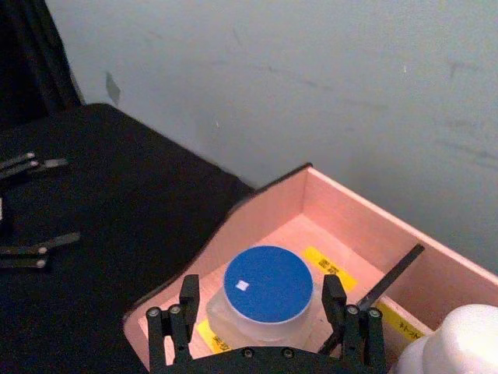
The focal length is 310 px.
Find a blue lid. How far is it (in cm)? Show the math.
Location: (268, 282)
Edges: (224, 284), (312, 284)
Apparent span = 312 - 224 = 88 px
Actual span: about 5.0 cm
Depth = focal length * actual span / apparent span = 310 * 5.0 / 88 = 17.6 cm
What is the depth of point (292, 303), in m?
0.16
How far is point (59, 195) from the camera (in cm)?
45.6
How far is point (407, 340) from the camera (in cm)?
17.9
